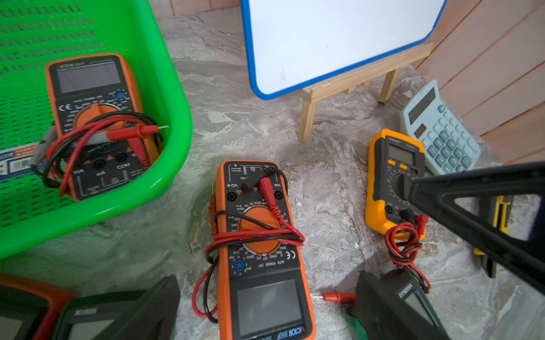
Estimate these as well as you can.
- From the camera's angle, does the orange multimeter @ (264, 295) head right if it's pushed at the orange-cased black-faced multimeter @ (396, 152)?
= yes
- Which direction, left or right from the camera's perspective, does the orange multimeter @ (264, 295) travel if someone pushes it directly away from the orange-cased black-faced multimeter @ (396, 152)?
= left
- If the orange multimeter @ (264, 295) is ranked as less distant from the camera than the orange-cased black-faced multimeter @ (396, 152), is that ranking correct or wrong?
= correct
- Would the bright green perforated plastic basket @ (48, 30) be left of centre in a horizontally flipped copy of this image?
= no
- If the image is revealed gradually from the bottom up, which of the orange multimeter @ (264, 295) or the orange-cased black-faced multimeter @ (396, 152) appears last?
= the orange-cased black-faced multimeter
